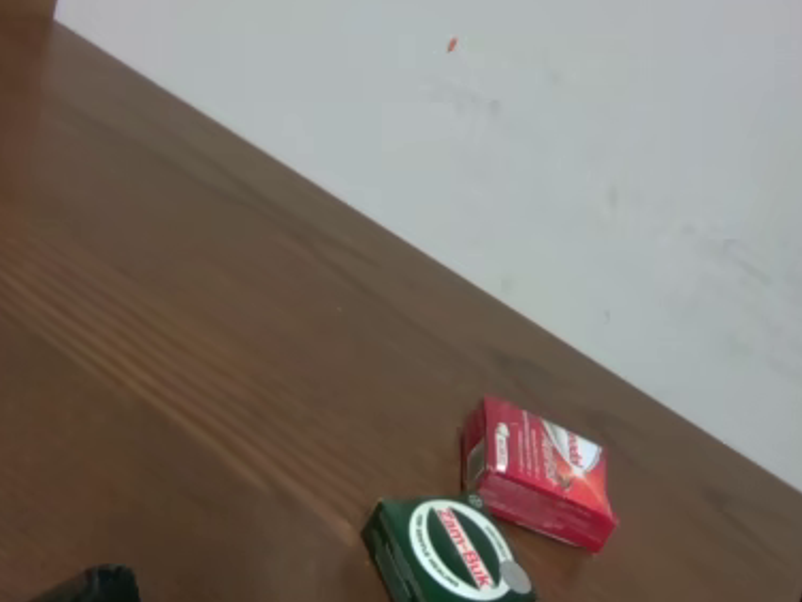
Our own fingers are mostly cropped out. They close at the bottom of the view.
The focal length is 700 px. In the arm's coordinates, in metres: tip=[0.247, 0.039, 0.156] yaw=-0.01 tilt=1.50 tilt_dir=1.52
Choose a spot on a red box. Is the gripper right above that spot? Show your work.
Red box: pixel (532, 466)
Where the gripper would land: below the image
Offset right in the image ≈ 0.122 m
Offset up in the image ≈ 0.231 m
Image right, in the arm's axes = (cos(yaw), sin(yaw)) = (cos(-0.01), sin(-0.01)) = (1.000, -0.010)
Image up, in the arm's axes = (-sin(yaw), cos(yaw)) = (0.010, 1.000)
Move = offset right · image right + offset up · image up = 0.122 · (1.000, -0.010) + 0.231 · (0.010, 1.000) = (0.124, 0.230) m
New position = tip + move = (0.247, 0.039) + (0.124, 0.230) = (0.371, 0.269) m
Distance to move = √(0.124² + 0.230²) = 0.261 m
Lined up (within 0.02 m)? 0.261 ≥ 0.02, so no
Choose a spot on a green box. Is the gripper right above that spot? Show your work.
Green box: pixel (457, 583)
Where the gripper would land: below the image
Offset right in the image ≈ 0.081 m
Offset up in the image ≈ 0.141 m
Image right, in the arm's axes = (cos(yaw), sin(yaw)) = (cos(-0.01), sin(-0.01)) = (1.000, -0.010)
Image up, in the arm's axes = (-sin(yaw), cos(yaw)) = (0.010, 1.000)
Move = offset right · image right + offset up · image up = 0.081 · (1.000, -0.010) + 0.141 · (0.010, 1.000) = (0.082, 0.140) m
New position = tip + move = (0.247, 0.039) + (0.082, 0.140) = (0.329, 0.179) m
Distance to move = √(0.082² + 0.140²) = 0.162 m
Lined up (within 0.02 m)? 0.162 ≥ 0.02, so no
